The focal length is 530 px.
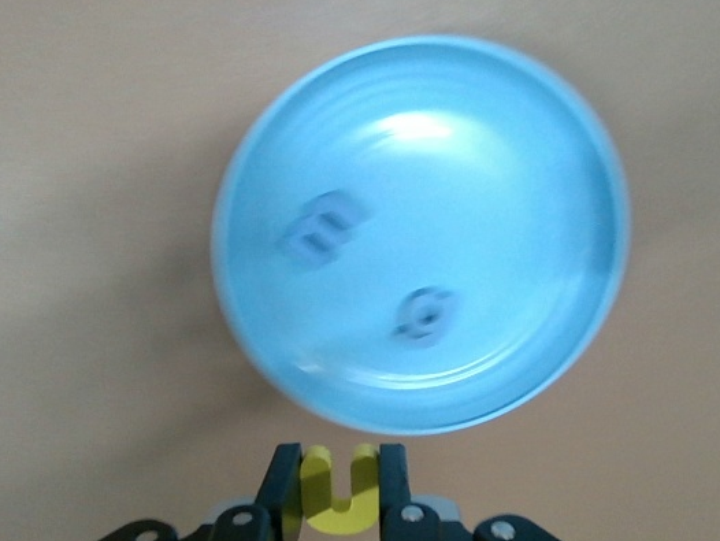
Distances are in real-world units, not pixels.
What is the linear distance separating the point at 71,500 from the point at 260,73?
271mm

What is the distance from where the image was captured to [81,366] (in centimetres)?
29.2

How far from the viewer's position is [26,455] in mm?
308

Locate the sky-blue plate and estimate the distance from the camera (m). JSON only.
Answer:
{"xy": [508, 192], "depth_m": 0.264}

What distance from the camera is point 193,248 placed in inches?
10.79

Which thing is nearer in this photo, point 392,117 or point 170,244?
point 392,117

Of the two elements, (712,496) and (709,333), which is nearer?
(709,333)

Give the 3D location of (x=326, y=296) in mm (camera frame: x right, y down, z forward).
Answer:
(-17, 14, 277)

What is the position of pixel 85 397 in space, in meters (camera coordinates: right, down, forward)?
(-0.153, 0.071, 0.298)

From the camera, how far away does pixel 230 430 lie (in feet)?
1.008

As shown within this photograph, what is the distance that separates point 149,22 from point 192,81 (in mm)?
30

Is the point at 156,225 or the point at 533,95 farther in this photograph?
the point at 156,225

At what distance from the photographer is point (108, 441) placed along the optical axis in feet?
1.007

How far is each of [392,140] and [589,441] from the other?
0.719 feet

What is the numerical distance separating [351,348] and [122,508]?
0.579ft

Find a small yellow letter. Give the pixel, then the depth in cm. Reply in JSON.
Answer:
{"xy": [341, 522], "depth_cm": 15.6}

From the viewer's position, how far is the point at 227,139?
0.258 metres

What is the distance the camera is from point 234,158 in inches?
10.27

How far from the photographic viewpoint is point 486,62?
23.3 cm
